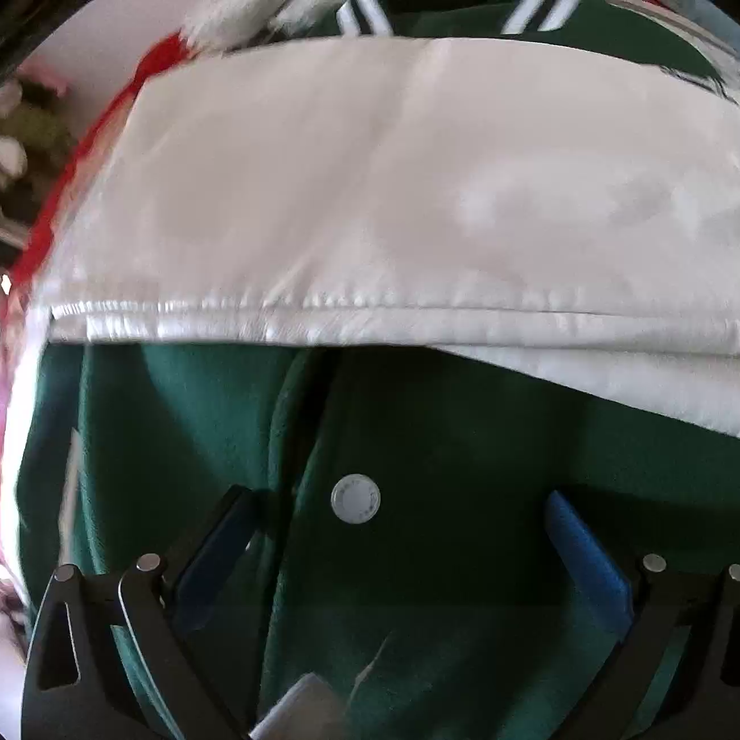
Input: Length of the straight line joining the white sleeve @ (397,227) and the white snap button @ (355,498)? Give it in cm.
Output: About 8.6cm.
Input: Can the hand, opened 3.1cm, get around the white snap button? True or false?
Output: True.
